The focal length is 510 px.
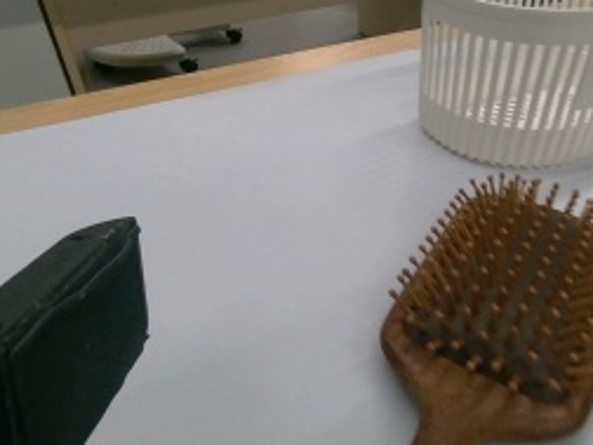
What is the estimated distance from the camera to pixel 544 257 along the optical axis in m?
0.212

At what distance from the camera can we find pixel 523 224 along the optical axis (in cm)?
22.9

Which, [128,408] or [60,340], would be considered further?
[128,408]

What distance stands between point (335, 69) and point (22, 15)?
1.082 m

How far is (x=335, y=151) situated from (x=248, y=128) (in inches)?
2.83

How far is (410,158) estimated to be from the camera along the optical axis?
33.1 cm

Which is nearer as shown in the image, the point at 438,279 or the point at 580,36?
the point at 438,279

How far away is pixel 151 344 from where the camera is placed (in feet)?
0.755

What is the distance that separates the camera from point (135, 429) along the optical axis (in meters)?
0.199

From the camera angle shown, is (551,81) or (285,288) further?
(551,81)

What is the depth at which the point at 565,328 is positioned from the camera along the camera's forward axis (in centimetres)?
18.9

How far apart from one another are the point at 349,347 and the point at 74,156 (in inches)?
9.53

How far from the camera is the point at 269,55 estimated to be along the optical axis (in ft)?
6.488

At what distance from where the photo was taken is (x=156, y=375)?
0.217 meters

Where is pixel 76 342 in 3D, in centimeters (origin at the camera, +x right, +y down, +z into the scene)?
(-3.0, 1.7, 7.3)

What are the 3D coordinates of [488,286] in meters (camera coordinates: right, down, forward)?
(0.077, 0.026, 0.203)

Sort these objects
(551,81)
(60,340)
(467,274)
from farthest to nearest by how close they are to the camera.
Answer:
(551,81), (467,274), (60,340)

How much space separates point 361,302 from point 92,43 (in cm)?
132.6

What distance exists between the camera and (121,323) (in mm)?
86

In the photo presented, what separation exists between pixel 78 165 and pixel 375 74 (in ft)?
0.814

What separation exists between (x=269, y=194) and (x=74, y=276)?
0.238 meters

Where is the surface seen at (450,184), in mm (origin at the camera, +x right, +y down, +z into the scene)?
(94, -23, 306)

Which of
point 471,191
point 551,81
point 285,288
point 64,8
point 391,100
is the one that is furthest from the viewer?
point 64,8
